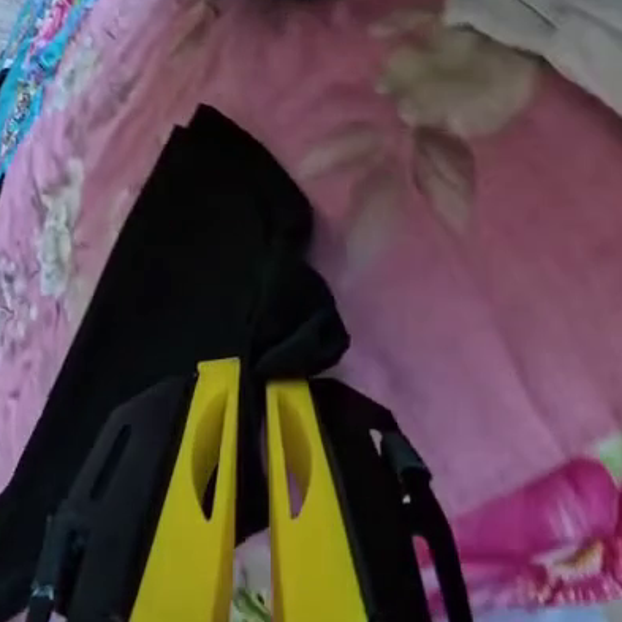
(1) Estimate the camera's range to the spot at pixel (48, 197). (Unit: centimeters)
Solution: around 54.7 centimeters
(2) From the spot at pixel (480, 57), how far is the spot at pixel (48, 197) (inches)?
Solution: around 22.4 inches
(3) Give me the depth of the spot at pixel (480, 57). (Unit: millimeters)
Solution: around 195 millimeters
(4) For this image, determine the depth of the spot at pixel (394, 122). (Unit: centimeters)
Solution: around 21.8 centimeters
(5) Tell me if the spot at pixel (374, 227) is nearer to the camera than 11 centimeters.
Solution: no
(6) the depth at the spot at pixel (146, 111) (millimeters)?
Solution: around 395 millimeters
